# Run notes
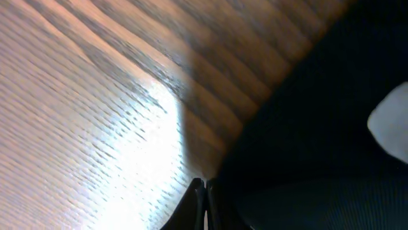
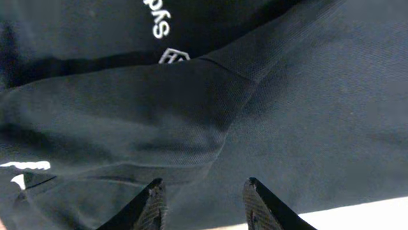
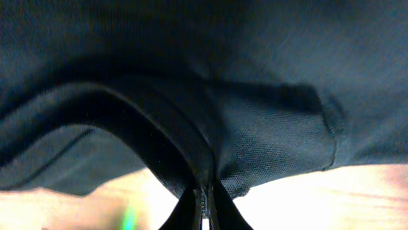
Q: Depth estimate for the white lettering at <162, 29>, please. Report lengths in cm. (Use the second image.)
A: 12.9 cm
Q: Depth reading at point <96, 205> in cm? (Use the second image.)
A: 15.5 cm
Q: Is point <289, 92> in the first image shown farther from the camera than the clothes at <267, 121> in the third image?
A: no
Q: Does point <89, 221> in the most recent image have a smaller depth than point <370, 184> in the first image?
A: no
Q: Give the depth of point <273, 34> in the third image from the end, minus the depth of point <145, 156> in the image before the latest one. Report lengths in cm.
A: -4.8 cm
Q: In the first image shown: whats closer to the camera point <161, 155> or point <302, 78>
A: point <302, 78>
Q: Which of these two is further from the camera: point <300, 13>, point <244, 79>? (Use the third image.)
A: point <244, 79>
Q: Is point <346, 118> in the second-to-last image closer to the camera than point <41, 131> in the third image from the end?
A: no
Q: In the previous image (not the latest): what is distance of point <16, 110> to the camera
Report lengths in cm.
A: 12.1 cm
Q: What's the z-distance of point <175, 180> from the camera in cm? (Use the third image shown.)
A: 9.0 cm
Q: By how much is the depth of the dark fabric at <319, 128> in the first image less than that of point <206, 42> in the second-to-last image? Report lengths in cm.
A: 3.9 cm
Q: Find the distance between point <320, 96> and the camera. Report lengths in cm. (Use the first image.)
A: 8.4 cm
